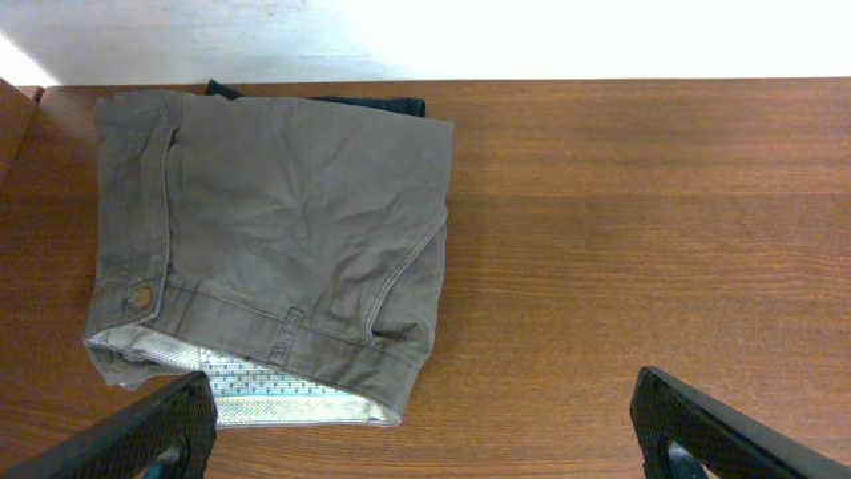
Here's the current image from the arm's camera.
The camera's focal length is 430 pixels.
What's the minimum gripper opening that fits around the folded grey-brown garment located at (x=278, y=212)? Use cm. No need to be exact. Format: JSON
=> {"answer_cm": 28}
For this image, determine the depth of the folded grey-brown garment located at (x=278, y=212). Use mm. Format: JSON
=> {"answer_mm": 351}
